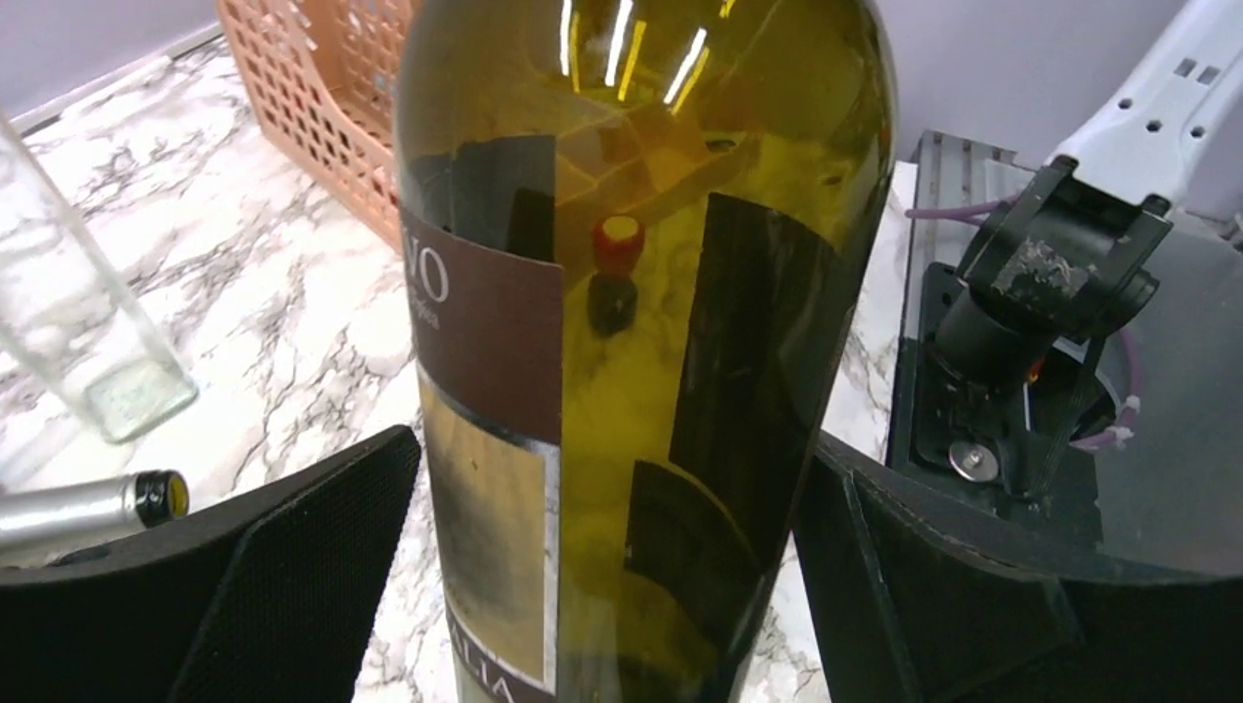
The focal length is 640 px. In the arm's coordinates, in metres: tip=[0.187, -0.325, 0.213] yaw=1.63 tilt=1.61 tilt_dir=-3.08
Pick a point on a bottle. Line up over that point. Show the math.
Bottle: at (645, 150)
Where the gripper would land: (577, 683)
Error right in the picture ≈ 0.003 m
Error up in the picture ≈ -0.019 m (as if seen from straight overhead; perspective puts the point's pixel above the landing spot)
Picture right, in the arm's axes = (cos(yaw), sin(yaw)) = (cos(1.63), sin(1.63)) = (-0.059, 0.998)
Picture up, in the arm's axes = (-sin(yaw), cos(yaw)) = (-0.998, -0.059)
Move = error right · picture right + error up · picture up = 0.003 · (-0.059, 0.998) + (-0.019) · (-0.998, -0.059) = (0.019, 0.004) m
Goal = tip + move = (0.187, -0.325) + (0.019, 0.004) = (0.206, -0.321) m
Length of the move = √(0.019² + 0.004²) = 0.019 m
Already lined up (within 0.02 m)? 0.019 < 0.02, so yes
